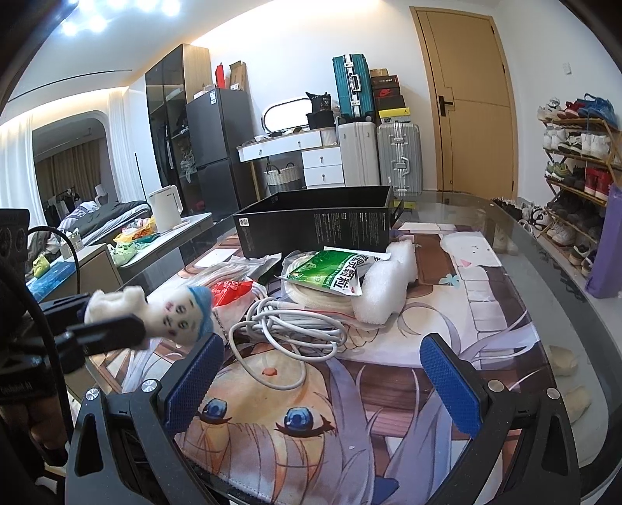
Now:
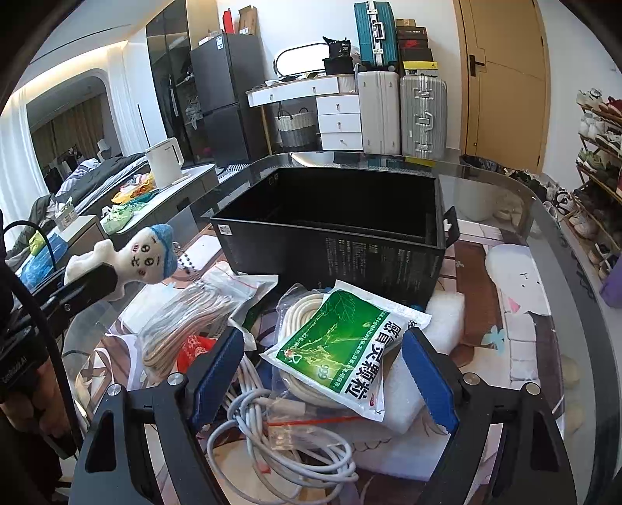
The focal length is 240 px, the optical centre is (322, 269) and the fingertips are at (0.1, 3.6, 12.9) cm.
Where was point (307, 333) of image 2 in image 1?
[305, 264]
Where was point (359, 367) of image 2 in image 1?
[341, 272]
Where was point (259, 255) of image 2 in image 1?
[267, 239]
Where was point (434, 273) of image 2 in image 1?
[385, 227]
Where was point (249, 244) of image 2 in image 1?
[261, 232]
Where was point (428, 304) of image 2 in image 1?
[386, 249]
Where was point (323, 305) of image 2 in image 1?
[315, 255]
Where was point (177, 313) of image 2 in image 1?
[205, 274]
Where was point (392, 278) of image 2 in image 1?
[359, 237]
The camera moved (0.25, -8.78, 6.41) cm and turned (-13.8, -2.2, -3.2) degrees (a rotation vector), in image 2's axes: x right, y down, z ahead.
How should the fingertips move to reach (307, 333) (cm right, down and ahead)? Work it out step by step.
In image 1: (305, 264)
Lens distortion: small
With the camera's turn undone = (305, 264) rotated by (13.8, 2.2, 3.2) degrees = (316, 204)
Disparity in y = 204 - 333 = -129 px
Pixels from centre = 204 - 269 = -65 px
Depth = (focal length · move down - pixels from centre · move ahead) / disparity = (240 · (-8.78) - (-65) · 6.41) / (-129) = (-2107.2 - (-416.65)) / (-129) = -1690.55 / (-129) = 13.1 cm
Right of the camera = (x - centre x) · depth / focal length = (307 - 322) · 13.1 / 240 = -0.8 cm
Down from the camera = (y - centre y) · depth / focal length = (333 - 269) · 13.1 / 240 = 3.5 cm
Offset = (right, down, depth) - fingertips = (-0.8, 3.5, 13.1) - (0.1, 3.6, 12.9) = (-0.9, -0.1, 0.2) cm
Is that point where the fingertips would close? yes
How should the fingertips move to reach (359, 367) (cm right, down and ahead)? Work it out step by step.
In image 1: (341, 272)
Lens distortion: small
With the camera's turn undone = (341, 272) rotated by (13.8, 2.2, 3.2) degrees = (352, 215)
Disparity in y = 215 - 367 = -152 px
Pixels from centre = 215 - 269 = -54 px
Depth = (focal length · move down - pixels from centre · move ahead) / disparity = (240 · (-8.78) - (-54) · 6.41) / (-152) = (-2107.2 - (-346.14)) / (-152) = -1761.06 / (-152) = 11.6 cm
Right of the camera ≈ 1.9 cm
Down from the camera ≈ 5.1 cm
Offset = (right, down, depth) - fingertips = (1.9, 5.1, 11.6) - (0.1, 3.6, 12.9) = (1.8, 1.5, -1.3) cm
Is that point where the fingertips would close? maybe
